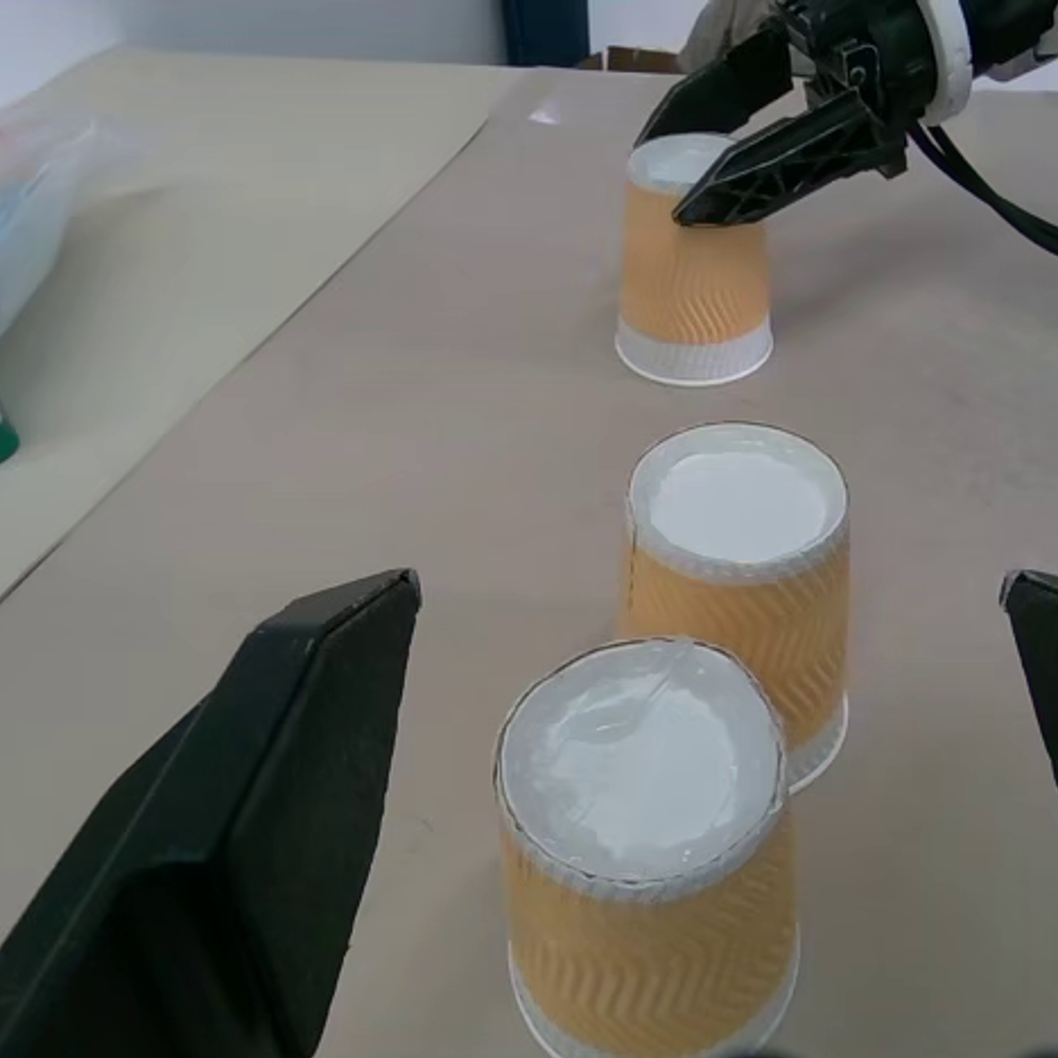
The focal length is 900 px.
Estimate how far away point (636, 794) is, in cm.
15.3
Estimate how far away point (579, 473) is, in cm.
34.0
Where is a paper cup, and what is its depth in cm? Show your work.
Position in the image: (640, 758)
Edge pixels: (505, 873), (791, 850)
Apparent size = sqrt((791 - 505)^2 + (873 - 850)^2) = 287 px
Actual size ≈ 5.1 cm
Distance = focal length * actual size / apparent size = 900 * 5.1 / 287 = 16.0 cm
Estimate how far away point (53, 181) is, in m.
0.43
